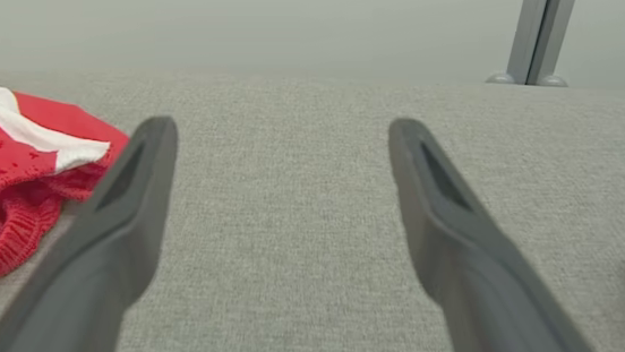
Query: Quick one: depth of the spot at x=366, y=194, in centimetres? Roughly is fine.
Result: 31 centimetres
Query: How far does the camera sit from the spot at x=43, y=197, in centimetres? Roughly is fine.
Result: 27 centimetres
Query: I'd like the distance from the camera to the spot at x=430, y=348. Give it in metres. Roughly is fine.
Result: 0.23 metres
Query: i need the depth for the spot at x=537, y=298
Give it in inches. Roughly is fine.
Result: 3 inches
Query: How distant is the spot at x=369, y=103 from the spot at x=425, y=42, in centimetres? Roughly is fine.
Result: 35 centimetres
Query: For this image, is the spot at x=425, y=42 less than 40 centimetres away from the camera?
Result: no
